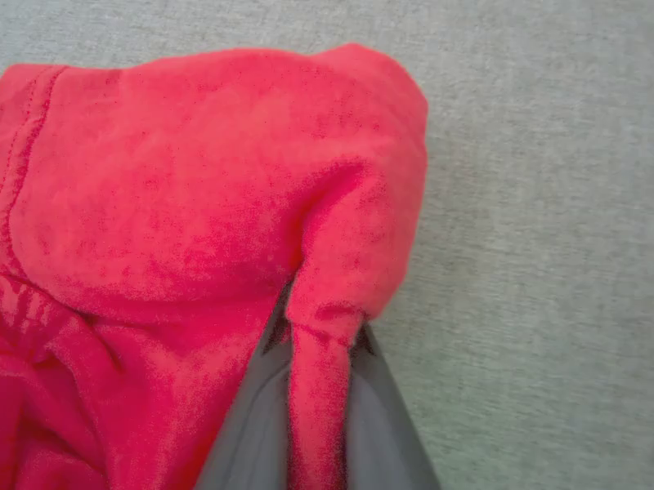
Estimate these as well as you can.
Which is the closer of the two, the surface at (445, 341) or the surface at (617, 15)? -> The surface at (445, 341).
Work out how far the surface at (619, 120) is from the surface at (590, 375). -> Approximately 3.7 inches.
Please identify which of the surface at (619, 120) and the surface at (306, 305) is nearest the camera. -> The surface at (306, 305).
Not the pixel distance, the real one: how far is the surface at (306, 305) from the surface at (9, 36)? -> Approximately 8.2 inches.
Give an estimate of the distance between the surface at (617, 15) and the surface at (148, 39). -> Approximately 7.8 inches.
